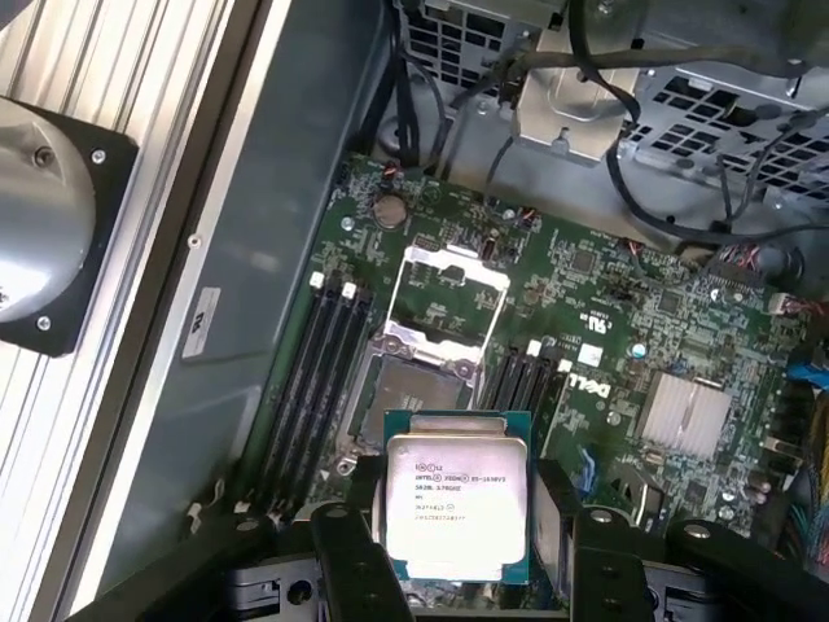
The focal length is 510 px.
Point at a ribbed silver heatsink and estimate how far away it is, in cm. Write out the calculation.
Position in the image: (681, 416)
Endpoints: (647, 403), (722, 428)
Apparent span = √((722 − 647)² + (428 − 403)²) = 79 px
Real span ≈ 4.6 cm
Distance = focal length × real span / apparent span = 510 × 4.6 / 79 = 29.7 cm
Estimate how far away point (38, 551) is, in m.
0.352
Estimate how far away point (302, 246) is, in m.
0.313
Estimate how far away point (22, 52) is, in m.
0.354
